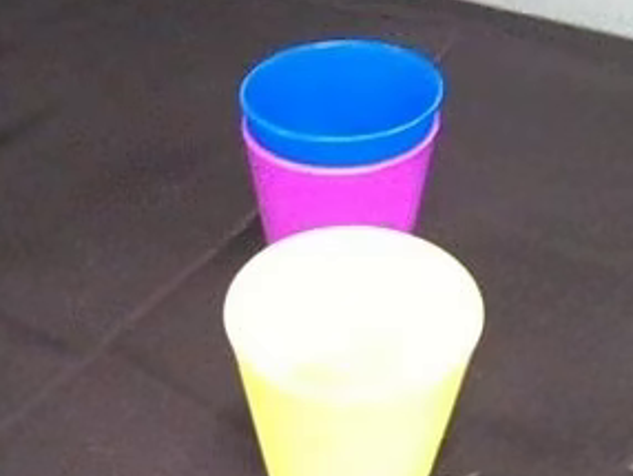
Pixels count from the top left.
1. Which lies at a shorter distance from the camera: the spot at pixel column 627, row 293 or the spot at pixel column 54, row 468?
The spot at pixel column 54, row 468
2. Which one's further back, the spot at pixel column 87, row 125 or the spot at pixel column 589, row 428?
The spot at pixel column 87, row 125
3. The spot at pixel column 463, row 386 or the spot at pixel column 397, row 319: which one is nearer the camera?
The spot at pixel column 397, row 319
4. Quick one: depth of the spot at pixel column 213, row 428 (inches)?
Approximately 11.6 inches
